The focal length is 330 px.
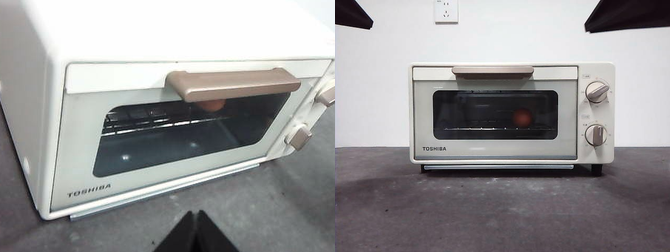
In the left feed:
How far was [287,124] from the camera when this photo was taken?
1.406ft

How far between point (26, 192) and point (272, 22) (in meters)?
0.320

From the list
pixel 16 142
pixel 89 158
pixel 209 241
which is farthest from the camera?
pixel 16 142

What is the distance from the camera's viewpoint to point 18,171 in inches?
14.96

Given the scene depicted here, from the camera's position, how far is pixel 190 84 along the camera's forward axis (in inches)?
9.80

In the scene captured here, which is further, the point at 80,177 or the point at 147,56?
the point at 80,177

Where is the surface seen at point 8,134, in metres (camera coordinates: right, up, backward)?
(-0.186, -0.010, -0.415)

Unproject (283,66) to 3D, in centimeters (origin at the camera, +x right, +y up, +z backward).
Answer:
(11.4, 5.9, -32.5)

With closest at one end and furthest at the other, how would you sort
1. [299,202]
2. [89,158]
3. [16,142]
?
[89,158] < [16,142] < [299,202]

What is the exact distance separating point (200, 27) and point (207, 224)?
0.742ft

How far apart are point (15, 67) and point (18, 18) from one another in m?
0.050

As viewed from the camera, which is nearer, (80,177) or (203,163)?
(80,177)

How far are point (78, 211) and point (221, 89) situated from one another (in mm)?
182

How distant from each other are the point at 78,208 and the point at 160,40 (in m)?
0.178

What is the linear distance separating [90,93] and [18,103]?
111 mm

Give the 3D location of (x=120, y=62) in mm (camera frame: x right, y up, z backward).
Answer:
(-31, 42, -228)

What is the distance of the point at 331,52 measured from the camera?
35.7 cm

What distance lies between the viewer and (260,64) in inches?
11.95

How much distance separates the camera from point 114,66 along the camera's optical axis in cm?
22.7

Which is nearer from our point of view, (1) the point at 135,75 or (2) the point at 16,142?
(1) the point at 135,75

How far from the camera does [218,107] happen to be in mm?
326

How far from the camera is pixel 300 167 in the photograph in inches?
20.87

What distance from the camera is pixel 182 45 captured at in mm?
262
